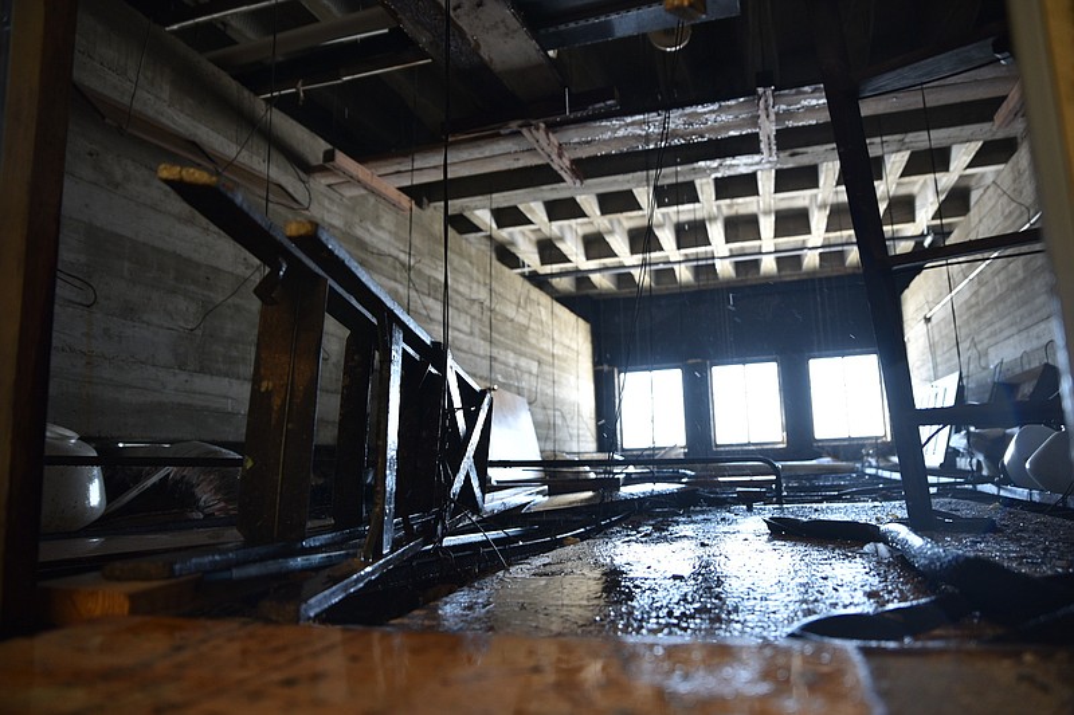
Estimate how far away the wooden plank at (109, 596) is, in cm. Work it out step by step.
Endpoints: (38, 603), (199, 585)
True size ≈ 35.2 cm
Size in pixels = √((199 − 38)² + (603 − 585)²) = 162 px
Focal length ≈ 640 px
Depth = focal length × true size ÷ size in pixels = 640 × 35.2 ÷ 162 = 139.1 cm
